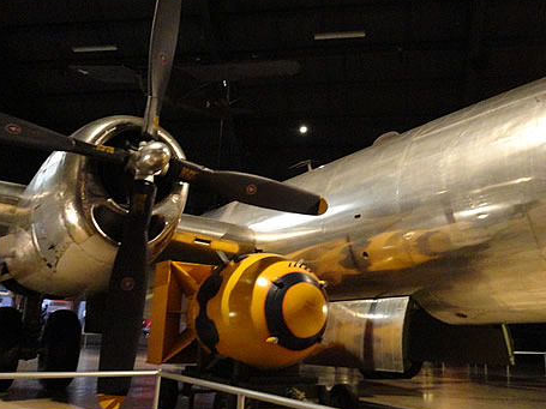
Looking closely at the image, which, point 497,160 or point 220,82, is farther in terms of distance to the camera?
point 220,82

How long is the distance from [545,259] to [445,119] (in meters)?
2.17

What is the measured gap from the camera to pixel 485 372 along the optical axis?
587 inches

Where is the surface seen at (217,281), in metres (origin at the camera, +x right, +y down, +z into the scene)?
(-0.55, 0.77, 5.22)

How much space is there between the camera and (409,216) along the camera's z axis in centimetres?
556

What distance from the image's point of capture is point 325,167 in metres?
7.86

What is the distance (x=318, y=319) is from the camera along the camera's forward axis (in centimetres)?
497

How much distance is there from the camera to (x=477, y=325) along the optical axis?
6718mm

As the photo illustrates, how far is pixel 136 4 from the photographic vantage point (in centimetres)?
1664

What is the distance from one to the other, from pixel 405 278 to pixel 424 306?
1.33ft

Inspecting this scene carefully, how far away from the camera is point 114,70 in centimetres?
1600

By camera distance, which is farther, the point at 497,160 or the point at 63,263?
the point at 63,263

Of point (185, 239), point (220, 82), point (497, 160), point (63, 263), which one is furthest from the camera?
point (220, 82)

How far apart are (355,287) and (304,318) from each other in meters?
1.78

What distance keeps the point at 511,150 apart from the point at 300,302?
2.44 metres

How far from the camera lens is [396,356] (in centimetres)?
526

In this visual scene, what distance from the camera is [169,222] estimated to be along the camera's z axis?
19.4 feet

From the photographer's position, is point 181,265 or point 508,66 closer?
point 181,265

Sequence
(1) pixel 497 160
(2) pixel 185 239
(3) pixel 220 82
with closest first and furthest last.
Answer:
1. (1) pixel 497 160
2. (2) pixel 185 239
3. (3) pixel 220 82

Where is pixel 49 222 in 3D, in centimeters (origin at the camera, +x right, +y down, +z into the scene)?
(-237, 19, 563)

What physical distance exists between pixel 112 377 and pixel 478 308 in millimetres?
3674

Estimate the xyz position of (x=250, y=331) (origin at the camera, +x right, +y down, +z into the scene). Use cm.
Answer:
(-21, 117, 478)

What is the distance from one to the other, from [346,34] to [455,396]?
11836 mm
